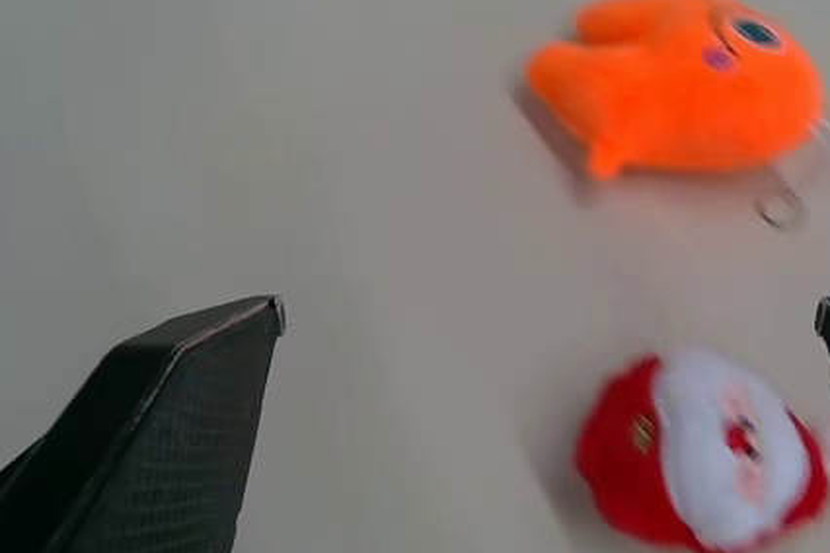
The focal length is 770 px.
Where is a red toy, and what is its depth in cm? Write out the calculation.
Position in the image: (708, 460)
Endpoints: (659, 545), (753, 374)
Size in the image = √((753 − 659)² + (545 − 374)²) = 195 px
Physical size ≈ 5.3 cm
Distance from the camera = focal length × physical size / size in the image = 770 × 5.3 / 195 = 20.9 cm
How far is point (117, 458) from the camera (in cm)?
6.1
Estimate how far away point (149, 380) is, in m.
0.069
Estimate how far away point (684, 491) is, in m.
0.193
